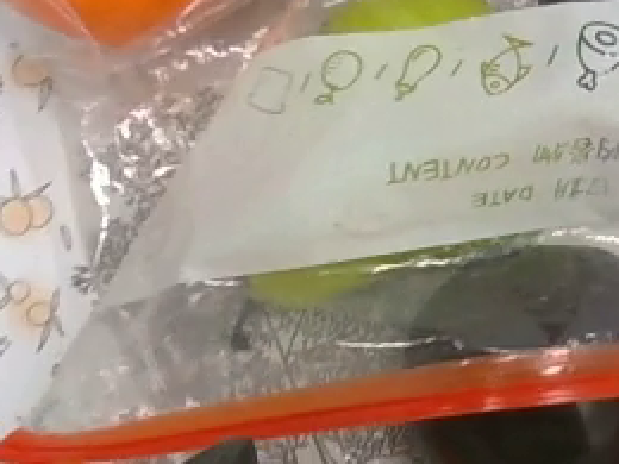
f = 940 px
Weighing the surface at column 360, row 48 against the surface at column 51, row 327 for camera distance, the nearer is the surface at column 360, row 48.
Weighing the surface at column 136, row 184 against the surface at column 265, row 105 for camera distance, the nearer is the surface at column 265, row 105.
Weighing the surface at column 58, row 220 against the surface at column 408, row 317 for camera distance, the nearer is the surface at column 408, row 317.
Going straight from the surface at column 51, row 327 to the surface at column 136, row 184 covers 46mm.
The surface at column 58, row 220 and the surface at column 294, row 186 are 111mm apart.
